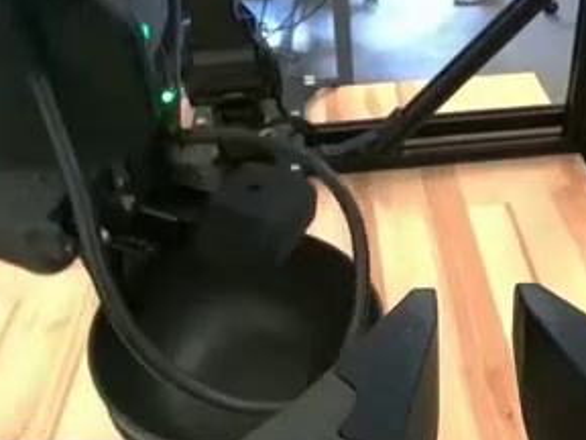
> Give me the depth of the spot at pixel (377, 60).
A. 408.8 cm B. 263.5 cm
B
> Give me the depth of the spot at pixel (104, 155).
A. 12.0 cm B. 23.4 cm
B
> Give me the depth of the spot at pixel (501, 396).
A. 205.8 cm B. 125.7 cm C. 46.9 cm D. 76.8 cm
C
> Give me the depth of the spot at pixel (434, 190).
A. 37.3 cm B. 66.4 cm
B
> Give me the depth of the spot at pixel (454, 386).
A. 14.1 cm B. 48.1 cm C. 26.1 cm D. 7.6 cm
B
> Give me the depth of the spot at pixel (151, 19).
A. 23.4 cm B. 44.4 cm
A
